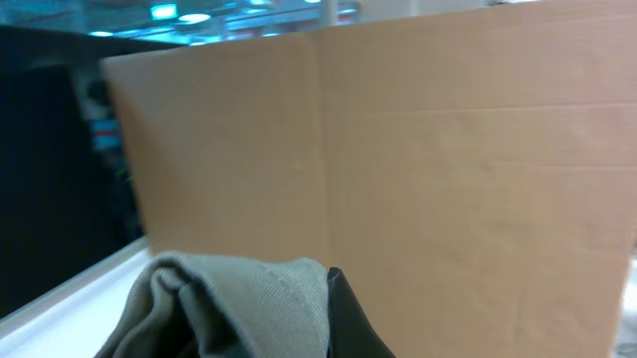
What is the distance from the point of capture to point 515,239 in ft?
1.312

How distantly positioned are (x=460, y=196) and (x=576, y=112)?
0.147m

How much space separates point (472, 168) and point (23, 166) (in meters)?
0.690

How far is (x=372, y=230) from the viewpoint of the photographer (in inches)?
18.38

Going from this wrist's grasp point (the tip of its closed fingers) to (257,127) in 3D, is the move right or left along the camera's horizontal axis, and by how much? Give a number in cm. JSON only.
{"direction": "left", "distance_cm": 8.6}

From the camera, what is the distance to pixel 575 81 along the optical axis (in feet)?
1.068

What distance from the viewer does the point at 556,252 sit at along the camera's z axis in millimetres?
388

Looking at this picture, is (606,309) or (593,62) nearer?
(593,62)

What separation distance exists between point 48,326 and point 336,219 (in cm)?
50.3

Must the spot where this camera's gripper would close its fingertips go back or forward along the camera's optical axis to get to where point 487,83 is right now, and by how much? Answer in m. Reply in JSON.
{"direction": "forward", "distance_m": 0.258}

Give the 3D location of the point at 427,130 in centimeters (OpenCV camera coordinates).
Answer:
(13.6, -5.7, 39.3)

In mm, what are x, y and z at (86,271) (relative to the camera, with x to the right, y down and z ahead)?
(-447, 184, 623)

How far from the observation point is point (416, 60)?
370mm

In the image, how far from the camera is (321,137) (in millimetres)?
447

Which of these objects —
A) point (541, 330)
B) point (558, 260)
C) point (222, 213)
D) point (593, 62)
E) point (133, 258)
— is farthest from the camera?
point (133, 258)

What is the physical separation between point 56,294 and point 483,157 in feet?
2.363

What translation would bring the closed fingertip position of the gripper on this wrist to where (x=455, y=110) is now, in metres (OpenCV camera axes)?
(0.162, -0.112, 0.279)

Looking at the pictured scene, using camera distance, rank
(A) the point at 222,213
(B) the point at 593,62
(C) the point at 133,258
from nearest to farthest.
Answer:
(B) the point at 593,62, (A) the point at 222,213, (C) the point at 133,258

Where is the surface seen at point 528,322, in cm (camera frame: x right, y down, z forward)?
(28.8, 19.7, 43.3)

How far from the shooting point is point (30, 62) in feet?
1.735

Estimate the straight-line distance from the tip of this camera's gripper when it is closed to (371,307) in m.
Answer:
0.462

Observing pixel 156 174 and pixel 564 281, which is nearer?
pixel 564 281

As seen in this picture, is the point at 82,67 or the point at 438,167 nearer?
the point at 438,167

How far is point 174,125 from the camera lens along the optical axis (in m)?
0.536

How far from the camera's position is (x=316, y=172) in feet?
1.537

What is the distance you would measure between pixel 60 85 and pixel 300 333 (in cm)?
70.3

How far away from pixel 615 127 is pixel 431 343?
375mm
